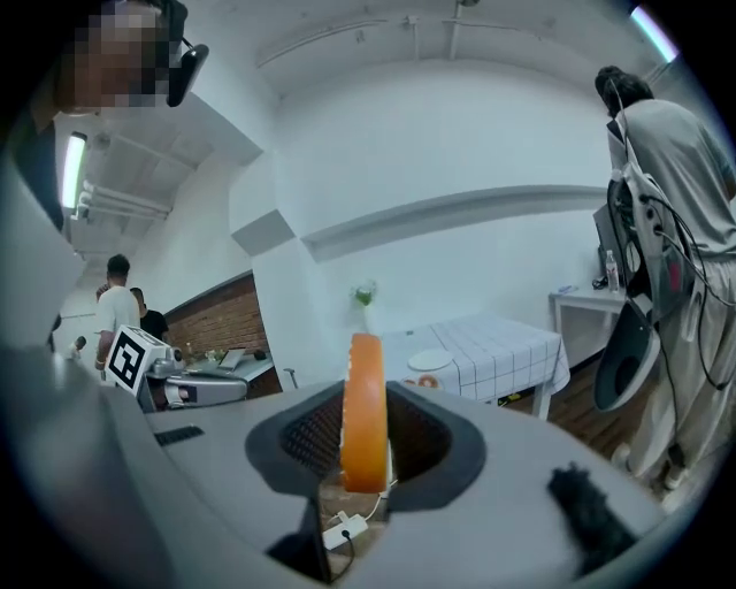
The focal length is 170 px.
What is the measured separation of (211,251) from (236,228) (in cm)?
56.0

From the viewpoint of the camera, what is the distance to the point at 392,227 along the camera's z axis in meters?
0.98

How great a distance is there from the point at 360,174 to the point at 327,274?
0.62 metres

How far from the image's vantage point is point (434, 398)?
3.25 inches

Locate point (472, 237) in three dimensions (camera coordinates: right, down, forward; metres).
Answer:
(0.608, -0.327, 0.909)

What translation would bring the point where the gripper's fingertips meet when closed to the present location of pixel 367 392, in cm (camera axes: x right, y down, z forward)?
(0.6, 0.8, -1.0)

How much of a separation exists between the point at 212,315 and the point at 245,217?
1.04 m

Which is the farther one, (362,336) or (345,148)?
(345,148)

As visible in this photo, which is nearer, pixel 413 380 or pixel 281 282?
pixel 413 380

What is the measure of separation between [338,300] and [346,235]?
408 millimetres

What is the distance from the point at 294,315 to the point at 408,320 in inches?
25.90

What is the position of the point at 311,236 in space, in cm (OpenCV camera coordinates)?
(-33.3, -32.7, 94.7)

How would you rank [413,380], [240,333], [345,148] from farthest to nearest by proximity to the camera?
[240,333], [345,148], [413,380]

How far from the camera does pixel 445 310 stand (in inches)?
38.13

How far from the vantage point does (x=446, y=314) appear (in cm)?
97.0

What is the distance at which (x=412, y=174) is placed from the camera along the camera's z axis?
80.9 centimetres

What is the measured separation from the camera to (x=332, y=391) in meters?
0.09

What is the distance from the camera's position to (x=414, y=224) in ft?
3.15

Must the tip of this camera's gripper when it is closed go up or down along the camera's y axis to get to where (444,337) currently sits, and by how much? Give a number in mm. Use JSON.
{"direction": "down", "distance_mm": 151}

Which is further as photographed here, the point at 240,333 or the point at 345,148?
the point at 240,333

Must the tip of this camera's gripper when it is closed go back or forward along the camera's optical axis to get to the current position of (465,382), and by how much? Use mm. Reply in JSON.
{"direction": "forward", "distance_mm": 361}

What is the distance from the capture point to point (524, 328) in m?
0.55

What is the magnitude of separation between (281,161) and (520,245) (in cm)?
158.7

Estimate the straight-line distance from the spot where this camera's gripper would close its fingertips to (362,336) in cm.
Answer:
2.7

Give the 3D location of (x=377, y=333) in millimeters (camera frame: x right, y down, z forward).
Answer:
(53, 239, 1014)

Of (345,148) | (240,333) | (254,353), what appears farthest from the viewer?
(240,333)

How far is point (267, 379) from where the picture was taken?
1.17 meters
